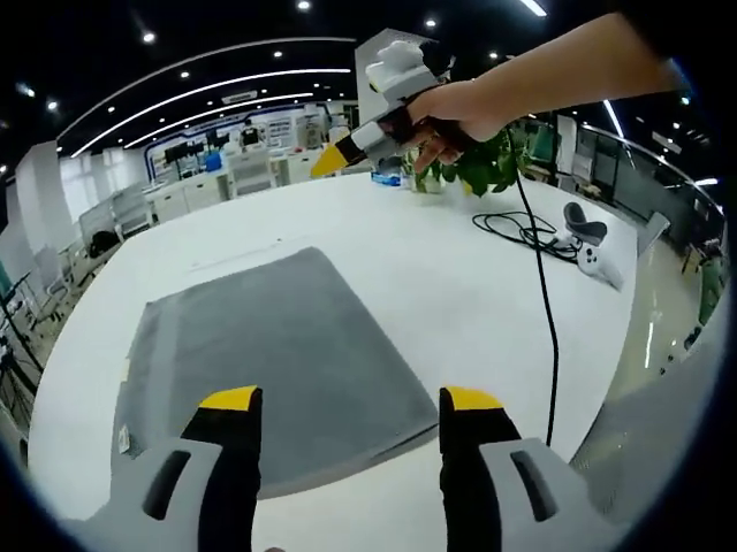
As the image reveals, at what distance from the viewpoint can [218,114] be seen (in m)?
4.48

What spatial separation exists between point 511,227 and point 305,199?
0.65 meters

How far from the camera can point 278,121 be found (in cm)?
516.9

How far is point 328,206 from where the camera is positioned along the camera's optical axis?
0.70 meters

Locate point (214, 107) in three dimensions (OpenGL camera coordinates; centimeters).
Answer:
(-384.7, 455.9, -431.5)

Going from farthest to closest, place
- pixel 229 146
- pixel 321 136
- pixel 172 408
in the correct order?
pixel 321 136
pixel 229 146
pixel 172 408

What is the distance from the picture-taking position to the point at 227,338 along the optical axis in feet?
0.91

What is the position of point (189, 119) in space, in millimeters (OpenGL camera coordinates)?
(-4553, 4295, -4159)

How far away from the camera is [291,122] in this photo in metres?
5.28

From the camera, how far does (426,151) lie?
26.5 cm

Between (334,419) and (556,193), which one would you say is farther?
(556,193)

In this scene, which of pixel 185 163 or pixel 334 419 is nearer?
pixel 334 419

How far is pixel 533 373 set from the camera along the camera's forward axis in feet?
0.69

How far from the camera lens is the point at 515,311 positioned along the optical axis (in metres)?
0.30

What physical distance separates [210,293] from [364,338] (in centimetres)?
27.8

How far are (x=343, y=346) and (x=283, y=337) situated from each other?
0.249 feet

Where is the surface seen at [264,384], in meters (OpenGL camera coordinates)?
(-0.101, -0.109, -0.225)

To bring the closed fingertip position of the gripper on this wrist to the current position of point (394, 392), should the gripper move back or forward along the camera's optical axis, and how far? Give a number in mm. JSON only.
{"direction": "forward", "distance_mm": 93}

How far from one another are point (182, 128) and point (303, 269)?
7242 mm

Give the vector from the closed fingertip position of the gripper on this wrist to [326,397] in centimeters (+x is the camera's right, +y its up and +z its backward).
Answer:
(-3.1, -6.2, -9.1)

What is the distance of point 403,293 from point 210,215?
793 mm

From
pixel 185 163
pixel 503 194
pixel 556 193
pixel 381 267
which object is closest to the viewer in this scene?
pixel 381 267

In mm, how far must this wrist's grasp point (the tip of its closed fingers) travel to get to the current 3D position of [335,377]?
122

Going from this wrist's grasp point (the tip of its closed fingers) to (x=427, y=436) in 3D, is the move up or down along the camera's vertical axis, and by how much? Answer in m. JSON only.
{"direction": "down", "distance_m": 0.085}

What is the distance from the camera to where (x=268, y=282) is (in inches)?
15.02

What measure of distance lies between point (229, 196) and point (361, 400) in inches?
117.06
